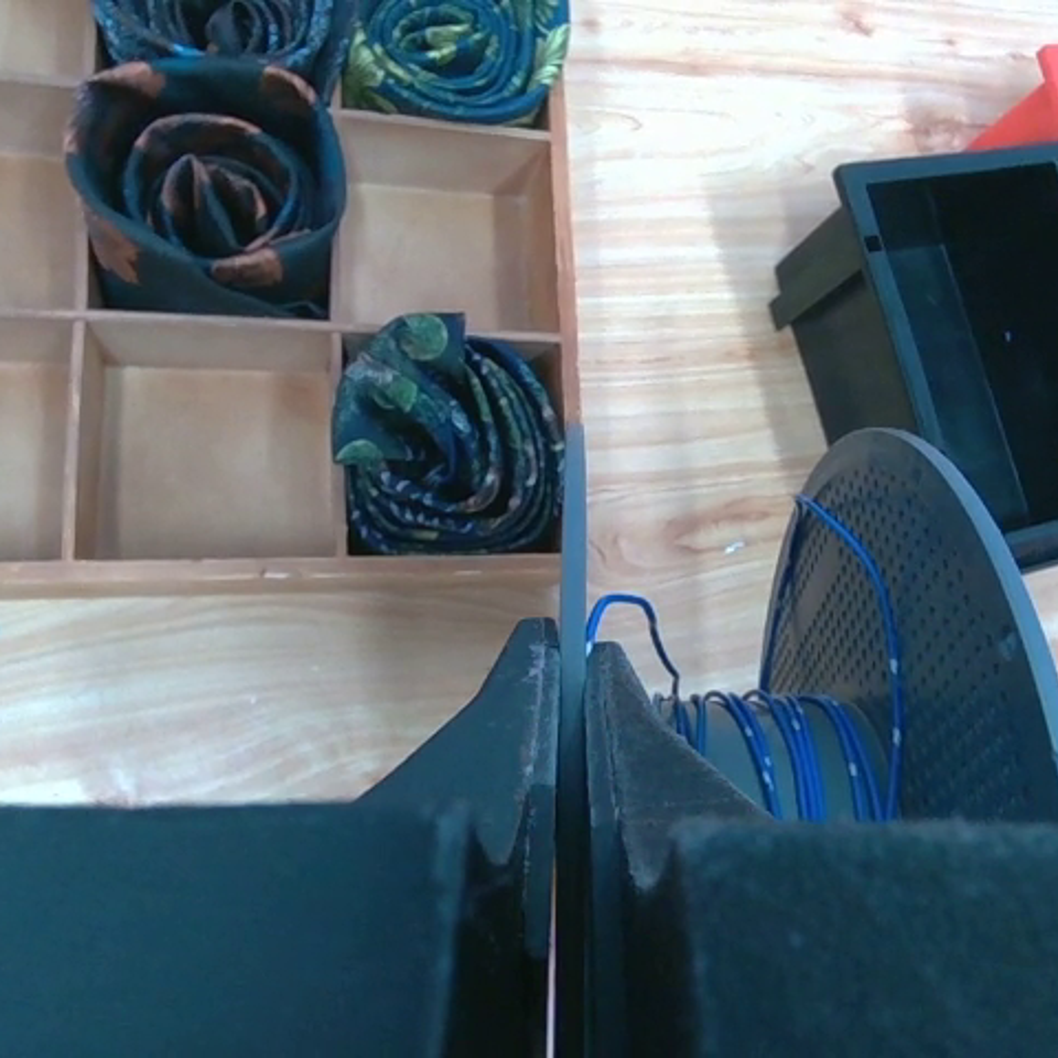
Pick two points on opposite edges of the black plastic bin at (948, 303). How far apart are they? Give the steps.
Actual size ~ 18.6 cm
Edges: (896, 162), (1033, 567)
Size in the image = sqrt((1033 - 896)**2 + (567 - 162)**2) = 428 px
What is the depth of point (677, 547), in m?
0.413
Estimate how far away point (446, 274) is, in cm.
40.0
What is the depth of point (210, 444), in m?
0.360
